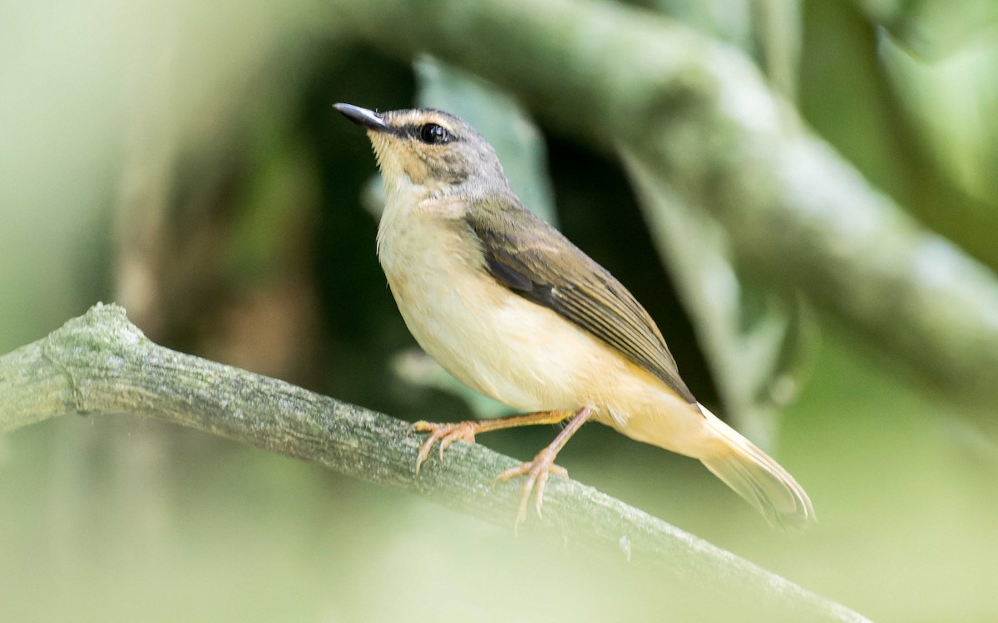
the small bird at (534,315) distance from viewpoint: 25.9 centimeters
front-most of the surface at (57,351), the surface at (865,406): The surface at (57,351)
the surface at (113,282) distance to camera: 29.5 centimeters
